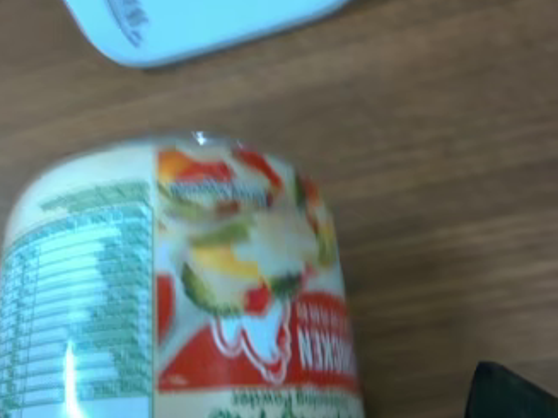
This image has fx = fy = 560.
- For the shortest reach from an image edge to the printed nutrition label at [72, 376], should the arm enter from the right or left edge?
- Left.
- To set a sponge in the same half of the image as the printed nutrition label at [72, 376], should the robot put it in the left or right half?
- Left.
